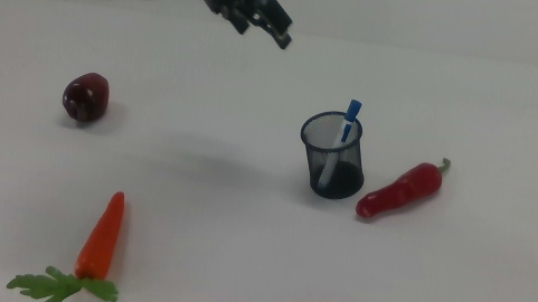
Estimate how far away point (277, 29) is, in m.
0.93
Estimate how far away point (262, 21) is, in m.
0.94
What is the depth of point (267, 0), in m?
0.91
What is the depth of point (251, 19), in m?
0.94
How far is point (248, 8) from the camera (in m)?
0.93
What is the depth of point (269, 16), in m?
0.91
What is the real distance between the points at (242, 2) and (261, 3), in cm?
3.2
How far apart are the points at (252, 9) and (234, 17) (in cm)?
10.0
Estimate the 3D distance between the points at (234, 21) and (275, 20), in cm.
12.3
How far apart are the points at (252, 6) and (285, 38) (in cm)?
7.6
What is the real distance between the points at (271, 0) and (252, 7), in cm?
3.2
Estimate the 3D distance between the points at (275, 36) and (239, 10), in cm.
6.4
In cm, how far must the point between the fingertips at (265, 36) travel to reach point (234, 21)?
5.3
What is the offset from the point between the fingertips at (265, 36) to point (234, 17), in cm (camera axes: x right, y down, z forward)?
-4.7, -2.9, 0.4
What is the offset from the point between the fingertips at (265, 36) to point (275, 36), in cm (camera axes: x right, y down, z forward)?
1.5, 0.2, -5.7
